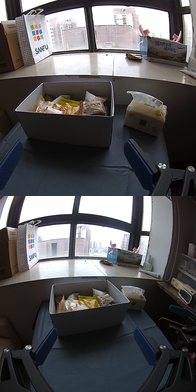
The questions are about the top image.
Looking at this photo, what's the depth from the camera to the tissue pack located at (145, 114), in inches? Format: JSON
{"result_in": 14.2}

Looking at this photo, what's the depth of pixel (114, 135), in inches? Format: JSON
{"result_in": 15.2}

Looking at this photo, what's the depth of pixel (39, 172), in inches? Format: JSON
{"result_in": 10.1}

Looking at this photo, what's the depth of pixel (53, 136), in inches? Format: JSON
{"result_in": 13.4}

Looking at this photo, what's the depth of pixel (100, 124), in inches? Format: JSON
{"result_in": 11.8}

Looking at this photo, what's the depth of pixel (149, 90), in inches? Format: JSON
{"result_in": 19.0}

